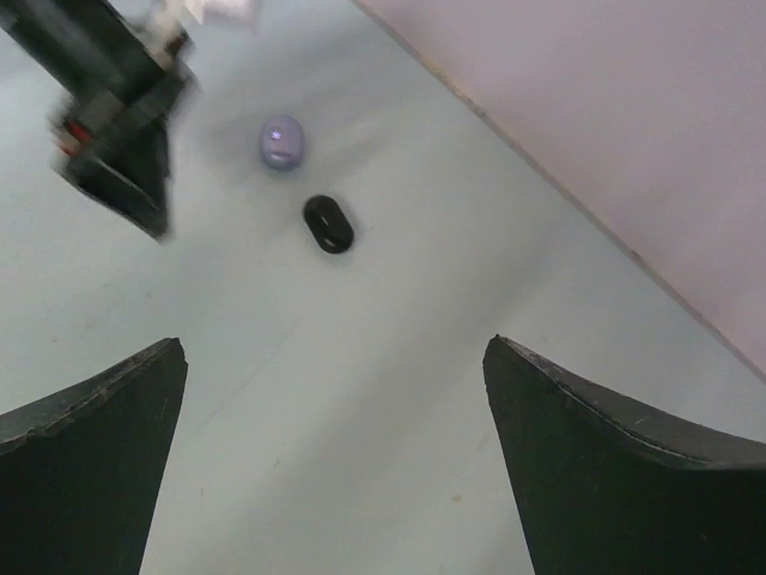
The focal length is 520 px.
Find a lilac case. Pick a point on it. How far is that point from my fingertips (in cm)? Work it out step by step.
Where the fingertips would meet: at (334, 349), depth ~ 14.9 cm
Lilac case: at (280, 131), depth ~ 54.6 cm
Forward = object depth - fingertip depth = 54.6 - 14.9 = 39.7 cm
Right of the fingertips ~ -5.8 cm
Down from the fingertips ~ -18.5 cm
Total distance = sqrt(forward**2 + right**2 + down**2) = sqrt(39.7**2 + (-5.8)**2 + (-18.5)**2) = 44.2 cm
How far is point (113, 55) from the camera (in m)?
0.303
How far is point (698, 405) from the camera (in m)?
0.552
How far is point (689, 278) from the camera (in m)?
0.606
